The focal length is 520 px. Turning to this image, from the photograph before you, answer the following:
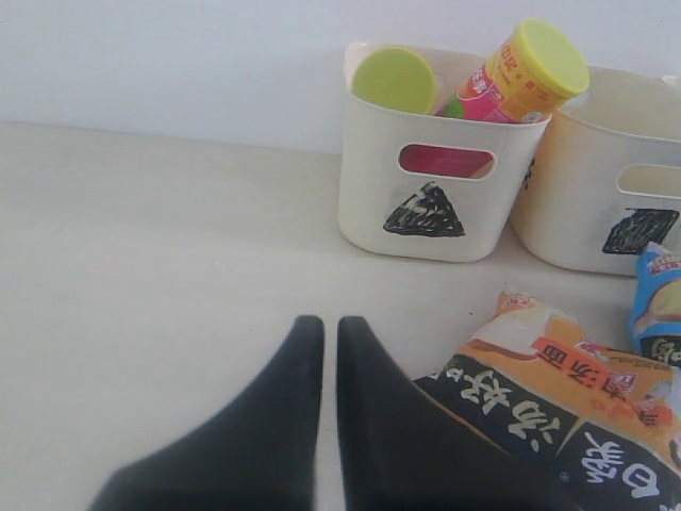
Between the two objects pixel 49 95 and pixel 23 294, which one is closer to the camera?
pixel 23 294

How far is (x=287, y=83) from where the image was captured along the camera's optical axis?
24.86 inches

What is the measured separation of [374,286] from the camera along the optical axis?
1.487ft

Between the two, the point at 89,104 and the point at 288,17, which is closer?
the point at 288,17

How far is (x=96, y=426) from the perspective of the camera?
31.1cm

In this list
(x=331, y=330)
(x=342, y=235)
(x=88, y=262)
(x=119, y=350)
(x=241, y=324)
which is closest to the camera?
(x=331, y=330)

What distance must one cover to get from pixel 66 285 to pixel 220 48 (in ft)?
1.08

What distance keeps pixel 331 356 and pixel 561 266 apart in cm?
44.9

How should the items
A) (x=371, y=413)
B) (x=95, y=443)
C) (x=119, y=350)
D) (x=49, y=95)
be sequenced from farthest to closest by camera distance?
1. (x=49, y=95)
2. (x=119, y=350)
3. (x=95, y=443)
4. (x=371, y=413)

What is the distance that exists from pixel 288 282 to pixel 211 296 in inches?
2.57

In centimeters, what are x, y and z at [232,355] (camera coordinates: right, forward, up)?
(-7.5, 36.9, -8.7)

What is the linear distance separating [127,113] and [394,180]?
1.276 ft

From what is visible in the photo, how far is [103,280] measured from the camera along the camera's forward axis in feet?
1.38

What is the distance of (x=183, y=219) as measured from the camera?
0.51m

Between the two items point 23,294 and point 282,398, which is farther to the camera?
point 23,294

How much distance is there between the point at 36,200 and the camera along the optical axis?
1.672ft

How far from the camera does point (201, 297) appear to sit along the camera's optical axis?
1.366 feet

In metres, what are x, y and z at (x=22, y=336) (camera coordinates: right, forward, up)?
(-0.216, 0.362, -0.072)

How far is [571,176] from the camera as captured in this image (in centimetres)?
45.3

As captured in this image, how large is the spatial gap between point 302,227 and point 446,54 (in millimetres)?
270

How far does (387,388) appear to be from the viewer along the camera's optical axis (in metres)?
0.08

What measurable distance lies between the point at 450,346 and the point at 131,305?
9.65 inches

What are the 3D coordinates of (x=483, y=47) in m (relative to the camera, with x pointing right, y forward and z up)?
(0.168, 0.609, 0.213)
